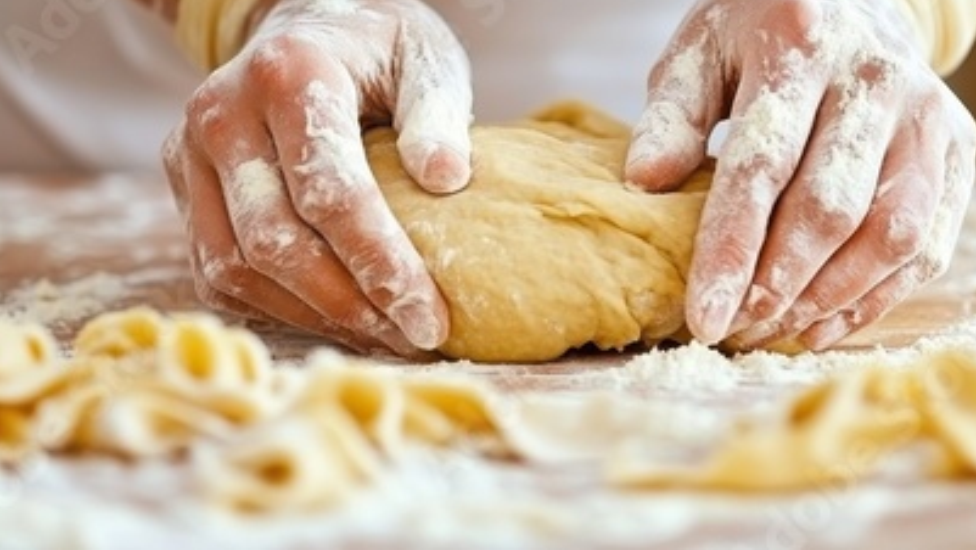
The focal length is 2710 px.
Question: Estimate how far from the lens point (329,188) is. No need to be exact. Reply in plain English.
Answer: Point (329,188) sits about 0.95 m away.

Question: Estimate how far from the lens the fresh pasta strip at (867,434) is. No need to be exact. Reply in plain English.
Answer: The fresh pasta strip at (867,434) sits about 0.84 m away.

Question: Estimate how far from the lens the pale yellow dough at (548,239) is. No need to be exact. Reply in plain English.
Answer: The pale yellow dough at (548,239) sits about 0.98 m away.

